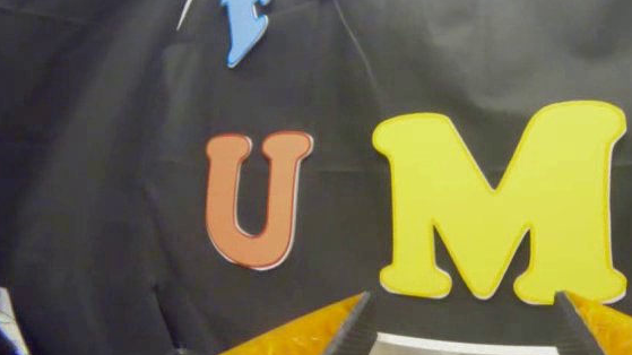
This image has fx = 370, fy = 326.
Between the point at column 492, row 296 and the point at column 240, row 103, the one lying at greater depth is the point at column 240, row 103.
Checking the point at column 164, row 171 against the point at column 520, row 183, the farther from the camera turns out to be the point at column 164, row 171.
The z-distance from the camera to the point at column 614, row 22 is 12 inches.
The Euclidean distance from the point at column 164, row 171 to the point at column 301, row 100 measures 19 inches.
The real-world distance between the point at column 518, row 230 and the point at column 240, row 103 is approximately 24 inches.
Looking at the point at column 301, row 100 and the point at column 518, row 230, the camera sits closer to the point at column 518, row 230.
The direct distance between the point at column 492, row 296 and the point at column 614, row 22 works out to 18 inches.
